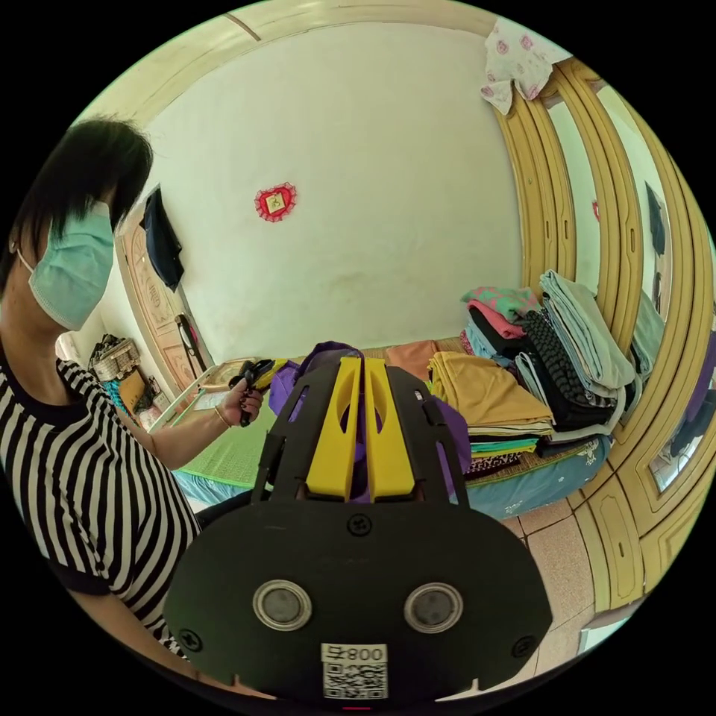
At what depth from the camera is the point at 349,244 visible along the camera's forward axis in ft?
3.444

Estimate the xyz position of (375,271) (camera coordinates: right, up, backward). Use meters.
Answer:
(0.081, 0.519, -1.113)

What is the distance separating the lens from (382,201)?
91.4cm

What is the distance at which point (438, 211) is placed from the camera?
910 mm

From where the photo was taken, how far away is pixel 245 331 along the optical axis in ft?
4.520

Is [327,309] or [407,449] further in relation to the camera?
[327,309]

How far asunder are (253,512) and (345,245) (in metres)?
1.226

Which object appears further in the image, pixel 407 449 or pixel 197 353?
pixel 197 353

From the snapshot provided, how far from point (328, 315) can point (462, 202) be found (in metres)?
1.039

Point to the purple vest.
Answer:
(460,438)

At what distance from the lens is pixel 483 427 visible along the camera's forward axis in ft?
1.462

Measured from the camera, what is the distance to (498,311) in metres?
0.771

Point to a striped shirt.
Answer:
[82, 477]

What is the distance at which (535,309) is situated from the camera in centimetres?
71.4

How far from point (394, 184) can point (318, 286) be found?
0.721 meters

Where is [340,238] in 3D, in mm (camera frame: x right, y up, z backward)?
(-114, 688, -1034)

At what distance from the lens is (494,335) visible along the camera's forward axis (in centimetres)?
83.2

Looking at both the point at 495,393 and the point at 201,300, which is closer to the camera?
the point at 495,393

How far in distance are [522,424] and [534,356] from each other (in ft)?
1.013
